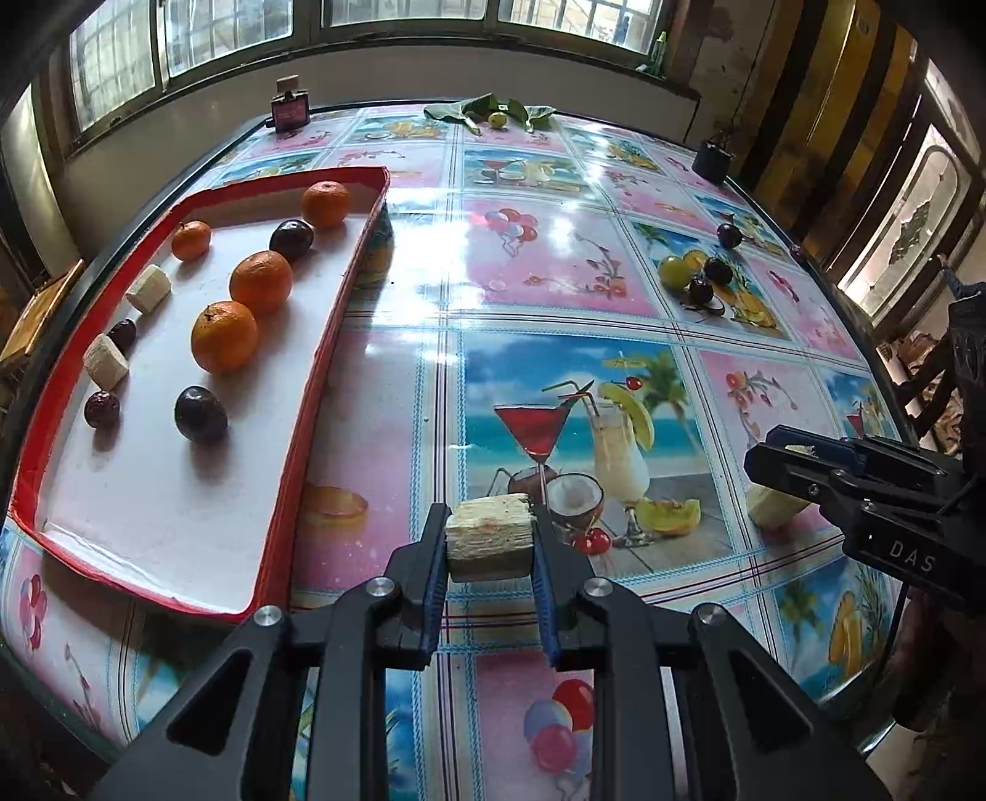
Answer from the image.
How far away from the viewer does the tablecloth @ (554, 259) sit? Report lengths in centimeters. 24.1 centimeters
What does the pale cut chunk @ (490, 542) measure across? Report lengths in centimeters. 2.4 centimeters
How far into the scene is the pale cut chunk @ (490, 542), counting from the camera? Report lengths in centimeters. 10.3 centimeters
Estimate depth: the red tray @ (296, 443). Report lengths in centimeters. 12.1 centimeters
